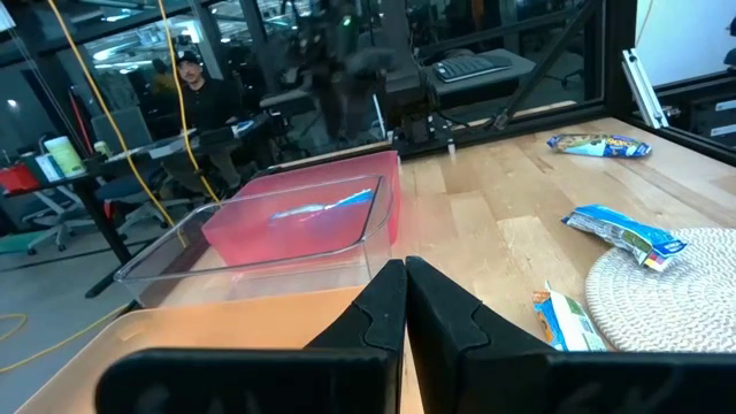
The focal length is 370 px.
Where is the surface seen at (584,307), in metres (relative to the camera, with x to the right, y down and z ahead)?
(0.177, 0.081, 0.307)

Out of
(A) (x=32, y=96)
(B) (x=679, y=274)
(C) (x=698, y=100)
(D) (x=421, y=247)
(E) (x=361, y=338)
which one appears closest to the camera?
(E) (x=361, y=338)

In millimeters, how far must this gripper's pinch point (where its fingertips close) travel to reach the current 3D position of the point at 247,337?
232

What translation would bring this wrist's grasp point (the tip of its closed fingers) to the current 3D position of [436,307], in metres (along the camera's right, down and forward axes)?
(0.003, 0.000, -0.036)

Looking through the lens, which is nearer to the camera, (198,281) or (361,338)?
(361,338)

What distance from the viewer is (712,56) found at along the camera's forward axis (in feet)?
2.412

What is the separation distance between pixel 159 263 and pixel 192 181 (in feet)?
5.092

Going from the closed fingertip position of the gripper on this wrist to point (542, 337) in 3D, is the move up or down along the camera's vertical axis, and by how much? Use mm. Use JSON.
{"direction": "down", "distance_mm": 81}

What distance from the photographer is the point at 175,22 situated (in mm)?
2862

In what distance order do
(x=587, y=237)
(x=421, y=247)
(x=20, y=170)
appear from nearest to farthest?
1. (x=587, y=237)
2. (x=421, y=247)
3. (x=20, y=170)

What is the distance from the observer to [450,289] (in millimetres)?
82

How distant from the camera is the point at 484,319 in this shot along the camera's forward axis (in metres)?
0.068

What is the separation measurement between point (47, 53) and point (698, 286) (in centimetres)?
367.3

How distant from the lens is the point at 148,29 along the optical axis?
2.913 m

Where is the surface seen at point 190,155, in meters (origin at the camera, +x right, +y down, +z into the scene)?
(-0.815, -0.243, 1.668)

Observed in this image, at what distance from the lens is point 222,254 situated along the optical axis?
0.483 m

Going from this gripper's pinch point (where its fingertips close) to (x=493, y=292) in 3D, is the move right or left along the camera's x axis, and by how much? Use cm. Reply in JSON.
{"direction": "right", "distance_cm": 10.6}

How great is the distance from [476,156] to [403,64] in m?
0.214

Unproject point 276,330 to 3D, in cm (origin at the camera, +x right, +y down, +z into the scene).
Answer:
(-7.4, 9.5, 29.1)

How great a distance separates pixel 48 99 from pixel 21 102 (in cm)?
21.5

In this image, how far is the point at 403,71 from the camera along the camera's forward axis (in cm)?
67.1

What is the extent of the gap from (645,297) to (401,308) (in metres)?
0.309

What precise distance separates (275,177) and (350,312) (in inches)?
22.61

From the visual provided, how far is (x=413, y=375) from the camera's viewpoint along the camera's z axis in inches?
11.33

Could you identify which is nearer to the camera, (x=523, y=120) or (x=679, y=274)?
(x=679, y=274)

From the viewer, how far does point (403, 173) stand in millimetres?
701

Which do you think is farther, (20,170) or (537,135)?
(20,170)
